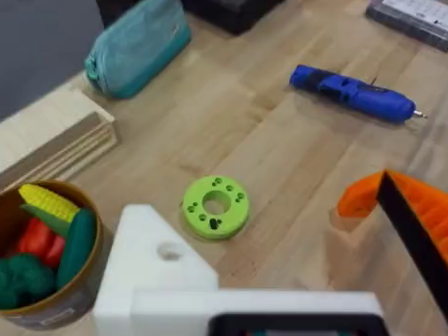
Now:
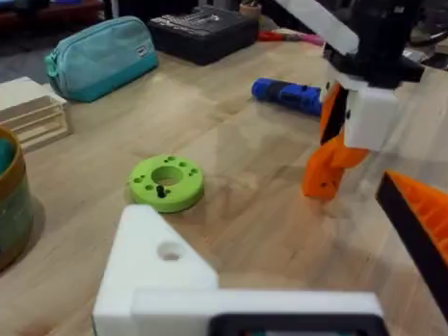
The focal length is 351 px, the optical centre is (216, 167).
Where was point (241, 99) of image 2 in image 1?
[278, 86]
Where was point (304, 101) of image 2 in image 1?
[344, 96]
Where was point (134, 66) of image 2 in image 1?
[168, 49]
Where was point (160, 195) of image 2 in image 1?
[213, 227]
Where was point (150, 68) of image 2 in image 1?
[184, 45]
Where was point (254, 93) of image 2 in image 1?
[293, 84]
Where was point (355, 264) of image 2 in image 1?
[379, 290]
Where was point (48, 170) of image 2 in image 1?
[108, 190]
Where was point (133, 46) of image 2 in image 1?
[166, 26]
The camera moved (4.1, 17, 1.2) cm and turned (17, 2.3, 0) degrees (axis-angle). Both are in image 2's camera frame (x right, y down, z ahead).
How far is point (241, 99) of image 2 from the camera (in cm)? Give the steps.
Match in image 1: (278, 86)
Lens distortion: small
Corrected for the turn = (278, 86) rotated by (-17, -2.3, 0) degrees = (262, 192)
Parallax in y = 192 − 99 = 93 px
Pixels from centre = 192 − 167 = 25 px
Depth = (focal length × move down − pixels from centre × move ahead) / parallax = (351 × 17 − 25 × 1.2) / 93 = (5967 − 30) / 93 = 5937 / 93 = 63.8 cm
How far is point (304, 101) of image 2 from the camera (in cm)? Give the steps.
Match in image 1: (344, 96)
Lens distortion: small
Corrected for the turn = (344, 96) rotated by (-17, -2.3, 0) degrees = (326, 201)
Parallax in y = 201 − 101 = 100 px
Pixels from centre = 201 − 167 = 34 px
Depth = (focal length × move down − pixels from centre × move ahead) / parallax = (351 × 17 − 34 × 1.2) / 100 = (5967 − 40.8) / 100 = 5926.2 / 100 = 59.3 cm
